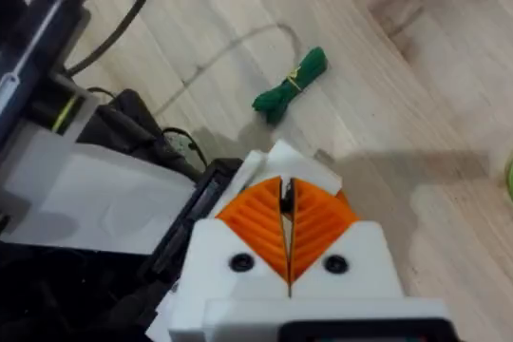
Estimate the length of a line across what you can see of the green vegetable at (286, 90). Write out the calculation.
True span ≈ 9.6 cm
Edges: (263, 114), (324, 52)
Apparent span = √((324 - 263)² + (114 - 52)²) = 87 px
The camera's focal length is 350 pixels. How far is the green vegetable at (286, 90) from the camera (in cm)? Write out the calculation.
Distance = focal length × true span / apparent span = 350 × 9.6 / 87 = 38.6 cm
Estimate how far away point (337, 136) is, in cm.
39.7
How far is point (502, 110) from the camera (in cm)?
36.0
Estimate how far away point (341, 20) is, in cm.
39.2
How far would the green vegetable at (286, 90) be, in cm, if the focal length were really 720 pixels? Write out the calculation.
Distance = focal length × true span / apparent span = 720 × 9.6 / 87 = 79.4 cm
